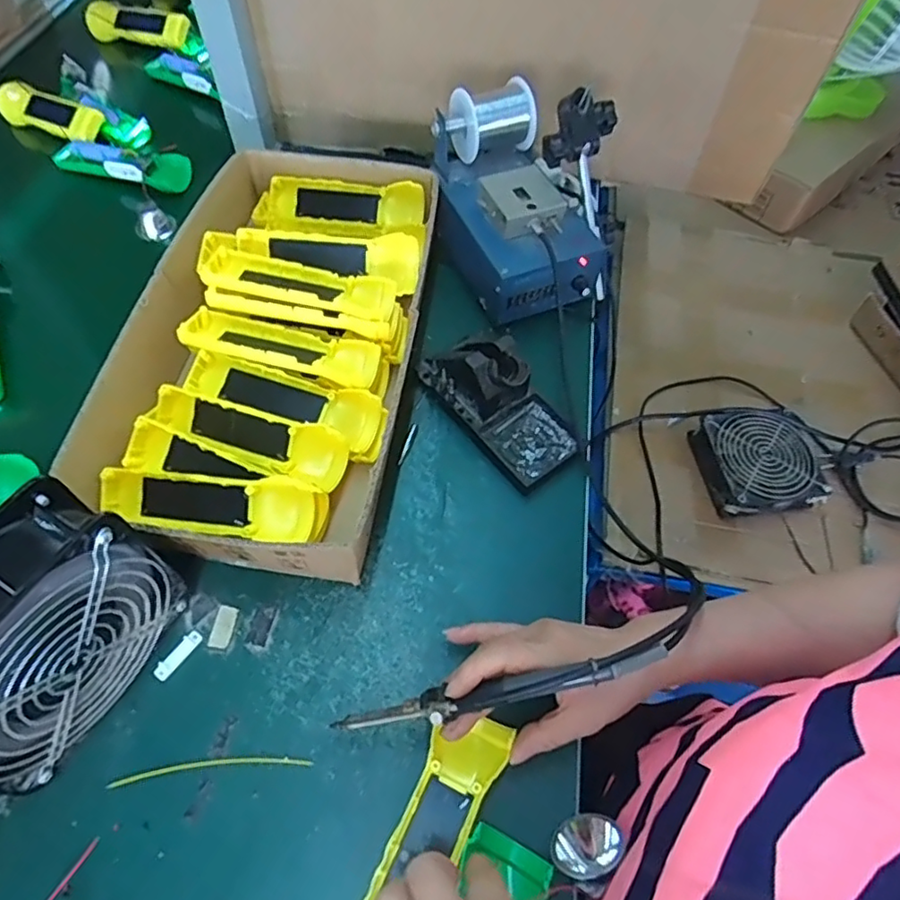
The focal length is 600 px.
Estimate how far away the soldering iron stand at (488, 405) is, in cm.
51.8
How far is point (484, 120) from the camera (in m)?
0.570
